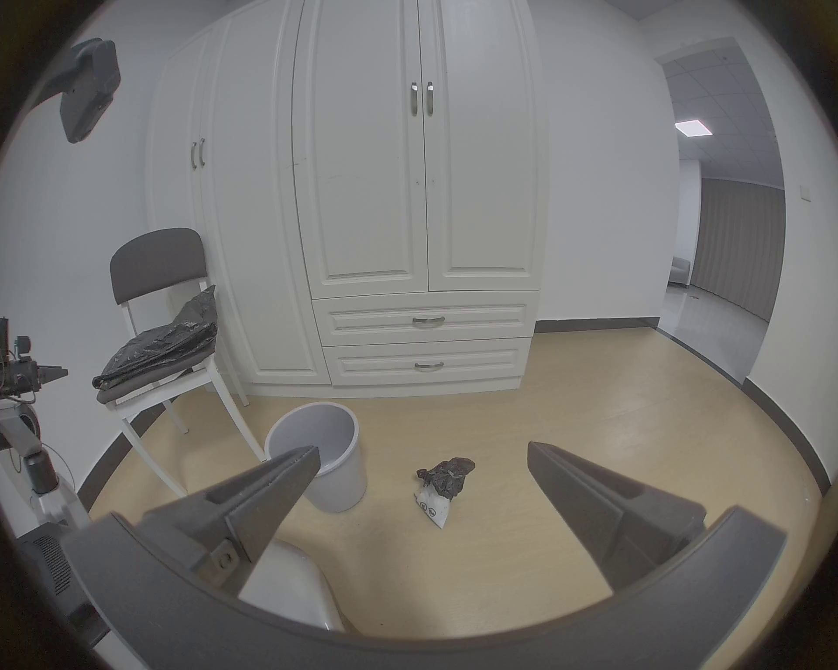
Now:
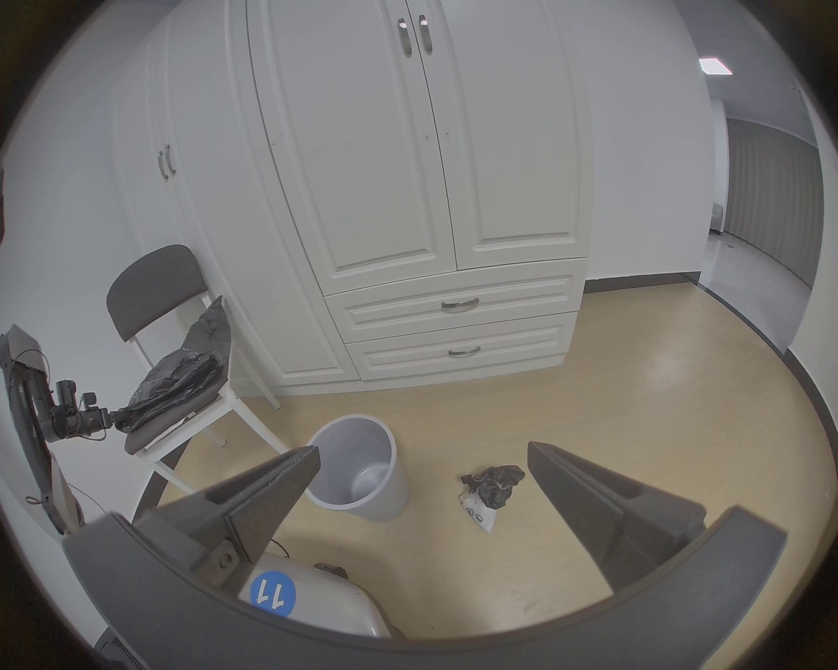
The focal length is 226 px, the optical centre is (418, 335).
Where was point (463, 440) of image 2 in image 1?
[422, 445]
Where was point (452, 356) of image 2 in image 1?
[417, 369]
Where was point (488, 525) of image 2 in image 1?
[441, 520]
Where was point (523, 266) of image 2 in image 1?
[484, 293]
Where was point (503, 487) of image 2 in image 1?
[454, 475]
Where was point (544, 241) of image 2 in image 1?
[503, 274]
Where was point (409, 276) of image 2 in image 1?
[388, 291]
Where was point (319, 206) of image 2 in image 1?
[323, 221]
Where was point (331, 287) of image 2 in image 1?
[320, 292]
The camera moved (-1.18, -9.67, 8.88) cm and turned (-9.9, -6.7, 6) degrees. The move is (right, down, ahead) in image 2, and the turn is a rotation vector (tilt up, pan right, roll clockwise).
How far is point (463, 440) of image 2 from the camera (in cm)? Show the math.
In image 1: (422, 445)
Lens distortion: small
With the camera's turn undone = (422, 445) rotated by (9.9, 6.7, -6) degrees = (456, 399)
Parallax in y = 399 − 440 = -41 px
Pixels from centre = 399 − 335 = 64 px
Depth = (focal length × move down − pixels from centre × move ahead) ÷ parallax = (226 × (-9.67) − 64 × 8.88) ÷ (-41) = (-2185.42 − 568.32) ÷ (-41) = -2753.74 ÷ (-41) = 67.2 cm
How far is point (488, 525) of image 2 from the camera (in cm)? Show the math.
In image 1: (441, 520)
Lens distortion: too large to triangulate
Depth ≈ 43.2 cm
